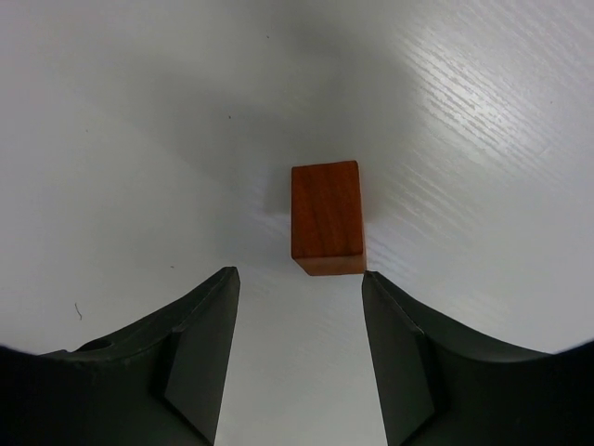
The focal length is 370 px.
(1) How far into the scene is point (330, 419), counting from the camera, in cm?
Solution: 23.8
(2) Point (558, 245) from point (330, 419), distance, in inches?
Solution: 6.7
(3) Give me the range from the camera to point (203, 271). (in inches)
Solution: 7.7
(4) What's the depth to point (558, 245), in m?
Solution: 0.162
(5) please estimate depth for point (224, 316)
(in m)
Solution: 0.126
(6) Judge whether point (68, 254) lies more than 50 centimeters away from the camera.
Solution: Nope
